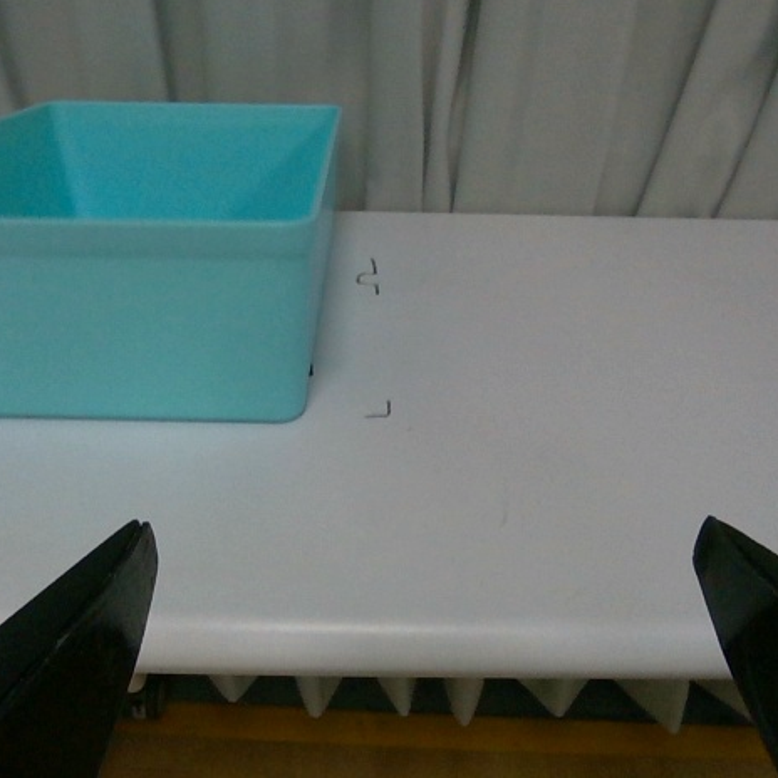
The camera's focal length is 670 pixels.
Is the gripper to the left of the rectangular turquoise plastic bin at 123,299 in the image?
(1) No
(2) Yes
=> 1
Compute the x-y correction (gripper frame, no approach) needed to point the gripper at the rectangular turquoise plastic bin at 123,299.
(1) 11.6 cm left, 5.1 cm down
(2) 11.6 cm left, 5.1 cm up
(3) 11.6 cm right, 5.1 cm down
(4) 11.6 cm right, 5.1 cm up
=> 1
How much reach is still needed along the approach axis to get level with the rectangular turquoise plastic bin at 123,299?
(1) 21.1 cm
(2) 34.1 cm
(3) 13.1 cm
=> 1
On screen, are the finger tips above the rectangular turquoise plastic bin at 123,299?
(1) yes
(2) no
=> 2
